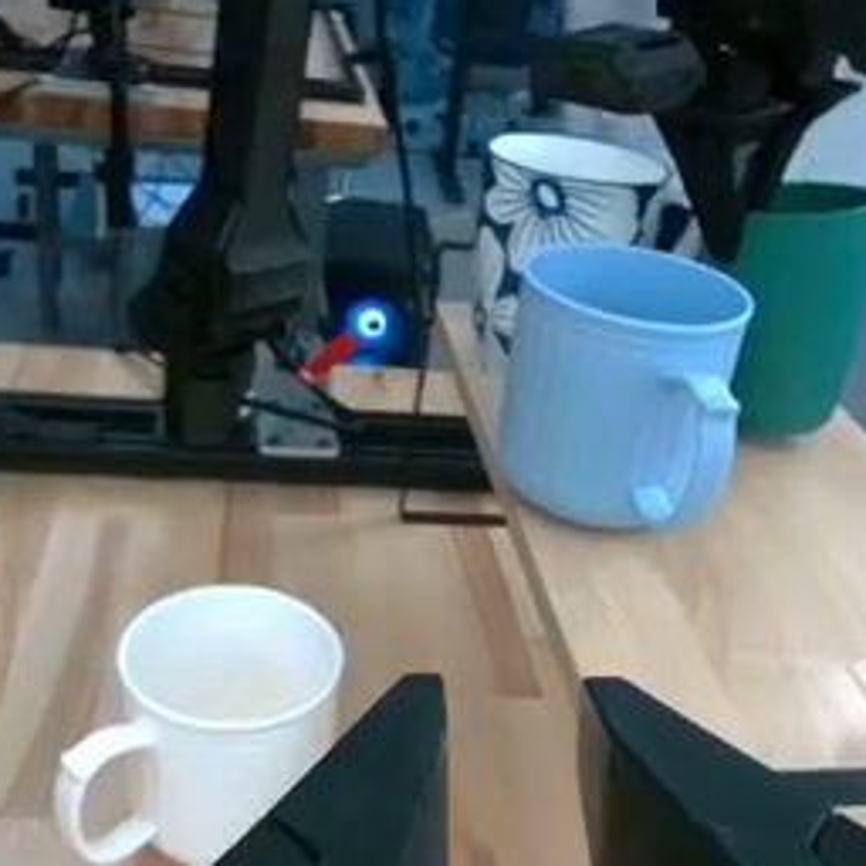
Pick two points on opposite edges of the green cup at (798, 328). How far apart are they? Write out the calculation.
Real size ≈ 11.6 cm
Edges: (789, 434), (812, 185)
Size in the image = √((812 − 789)² + (434 − 185)²) = 250 px
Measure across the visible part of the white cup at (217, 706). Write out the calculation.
Real size ≈ 11.1 cm
Edges: (149, 845), (274, 594)
Size in the image = √((274 − 149)² + (845 − 594)²) = 280 px
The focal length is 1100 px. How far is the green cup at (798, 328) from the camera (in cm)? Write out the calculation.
Distance = focal length × real size / size in the image = 1100 × 11.6 / 250 = 51.0 cm
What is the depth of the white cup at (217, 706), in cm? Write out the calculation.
Distance = focal length × real size / size in the image = 1100 × 11.1 / 280 = 43.6 cm
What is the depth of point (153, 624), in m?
0.437
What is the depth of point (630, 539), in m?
0.427
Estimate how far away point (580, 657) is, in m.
0.360
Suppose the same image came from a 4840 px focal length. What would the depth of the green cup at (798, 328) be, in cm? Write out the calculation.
Distance = focal length × real size / size in the image = 4840 × 11.6 / 250 = 224.6 cm
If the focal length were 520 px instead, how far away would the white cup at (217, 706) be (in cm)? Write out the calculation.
Distance = focal length × real size / size in the image = 520 × 11.1 / 280 = 20.6 cm
